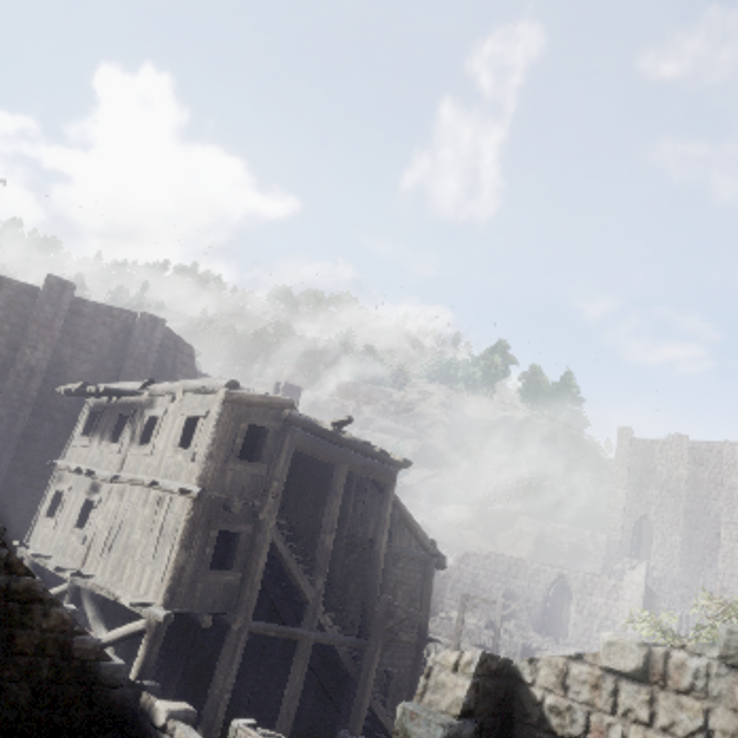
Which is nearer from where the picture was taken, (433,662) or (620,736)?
(620,736)

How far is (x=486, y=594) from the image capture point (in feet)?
155

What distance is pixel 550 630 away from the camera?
149ft

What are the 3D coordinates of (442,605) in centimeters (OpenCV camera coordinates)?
(515, 1645, 4857)

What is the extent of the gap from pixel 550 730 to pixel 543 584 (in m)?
39.2

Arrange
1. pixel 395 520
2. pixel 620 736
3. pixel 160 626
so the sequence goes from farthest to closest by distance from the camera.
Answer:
pixel 395 520 > pixel 160 626 > pixel 620 736

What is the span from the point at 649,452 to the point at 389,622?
52.3 meters

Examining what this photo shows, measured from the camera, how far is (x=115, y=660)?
1548 centimetres

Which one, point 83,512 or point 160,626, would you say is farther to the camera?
point 83,512

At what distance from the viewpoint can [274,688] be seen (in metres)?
21.2

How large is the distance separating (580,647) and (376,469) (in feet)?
97.6

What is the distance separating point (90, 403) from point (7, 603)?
11.5 m

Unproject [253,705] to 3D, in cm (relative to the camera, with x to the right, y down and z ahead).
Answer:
(-338, 984, 2070)

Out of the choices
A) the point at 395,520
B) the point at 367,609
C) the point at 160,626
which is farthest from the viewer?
the point at 395,520

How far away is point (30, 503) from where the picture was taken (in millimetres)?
29221

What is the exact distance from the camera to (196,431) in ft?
60.4

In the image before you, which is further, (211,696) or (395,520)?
(395,520)

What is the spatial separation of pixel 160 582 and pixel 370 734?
11004 mm

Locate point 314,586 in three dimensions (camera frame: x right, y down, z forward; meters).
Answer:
(-1.52, 6.15, 19.77)

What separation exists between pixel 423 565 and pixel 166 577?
471 inches

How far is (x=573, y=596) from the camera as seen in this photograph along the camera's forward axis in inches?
1775

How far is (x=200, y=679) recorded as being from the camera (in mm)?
19519

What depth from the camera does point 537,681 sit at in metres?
9.56
